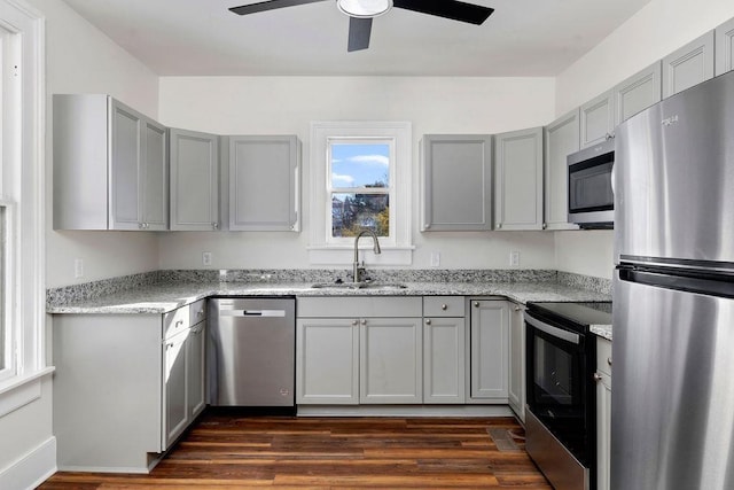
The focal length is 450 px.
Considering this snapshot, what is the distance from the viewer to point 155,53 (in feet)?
10.6

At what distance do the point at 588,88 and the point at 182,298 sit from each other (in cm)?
313

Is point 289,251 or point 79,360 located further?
point 289,251

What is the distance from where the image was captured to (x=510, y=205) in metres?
3.31

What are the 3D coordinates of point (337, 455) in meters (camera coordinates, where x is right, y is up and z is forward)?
(-0.17, -1.23, 2.62)

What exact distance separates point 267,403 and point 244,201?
1.49 metres

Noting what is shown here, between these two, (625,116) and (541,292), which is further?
(541,292)

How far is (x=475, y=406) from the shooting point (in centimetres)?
317

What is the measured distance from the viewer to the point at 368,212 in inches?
148

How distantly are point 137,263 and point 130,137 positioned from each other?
1.07 metres

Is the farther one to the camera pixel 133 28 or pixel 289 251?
pixel 289 251

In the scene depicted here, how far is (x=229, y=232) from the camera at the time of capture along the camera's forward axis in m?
3.67

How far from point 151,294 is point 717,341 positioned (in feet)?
9.60

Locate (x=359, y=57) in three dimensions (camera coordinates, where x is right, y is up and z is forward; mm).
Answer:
(-55, 1389, 3309)

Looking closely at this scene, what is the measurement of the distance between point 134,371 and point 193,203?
131cm

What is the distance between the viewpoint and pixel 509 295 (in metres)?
2.98

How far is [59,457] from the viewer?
7.92ft

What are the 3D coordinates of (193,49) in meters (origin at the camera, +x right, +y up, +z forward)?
(-1.24, 1.39, 3.17)

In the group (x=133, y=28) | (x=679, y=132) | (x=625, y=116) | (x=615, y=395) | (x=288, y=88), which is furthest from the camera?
(x=288, y=88)

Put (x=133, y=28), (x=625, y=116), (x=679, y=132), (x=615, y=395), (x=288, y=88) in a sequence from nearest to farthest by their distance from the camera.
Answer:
(x=679, y=132) → (x=615, y=395) → (x=625, y=116) → (x=133, y=28) → (x=288, y=88)

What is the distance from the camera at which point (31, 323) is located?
229cm

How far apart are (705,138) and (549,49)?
7.79 ft

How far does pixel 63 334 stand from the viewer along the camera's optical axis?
7.93ft
